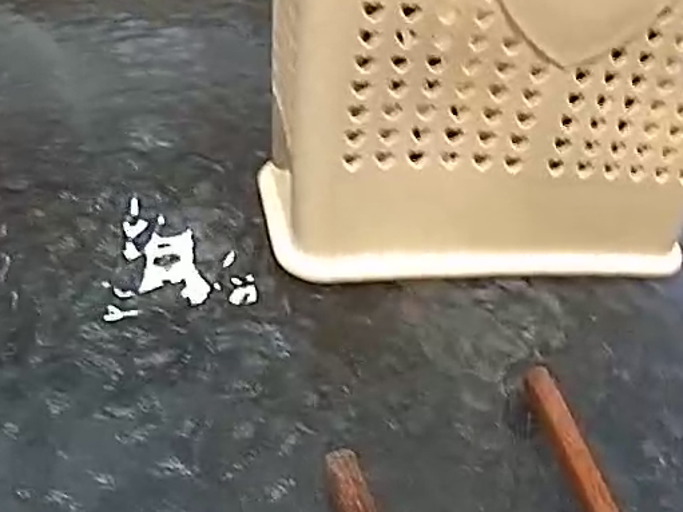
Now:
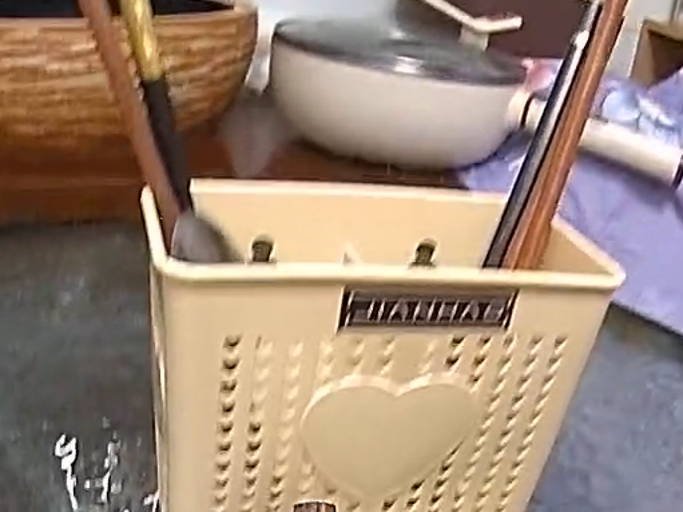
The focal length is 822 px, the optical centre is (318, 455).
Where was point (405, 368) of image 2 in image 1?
out of view
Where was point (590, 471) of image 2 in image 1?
out of view
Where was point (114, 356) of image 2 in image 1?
[205, 12]
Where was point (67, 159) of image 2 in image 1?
out of view
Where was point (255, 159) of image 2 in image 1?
out of view
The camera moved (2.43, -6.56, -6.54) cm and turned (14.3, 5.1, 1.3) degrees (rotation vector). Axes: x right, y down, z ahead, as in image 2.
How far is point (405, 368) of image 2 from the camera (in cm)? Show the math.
Same point in image 1: out of view, so can't triangulate
Estimated depth ≈ 23.8 cm
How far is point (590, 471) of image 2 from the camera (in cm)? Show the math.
Same point in image 1: out of view, so can't triangulate
Estimated depth ≈ 43.0 cm
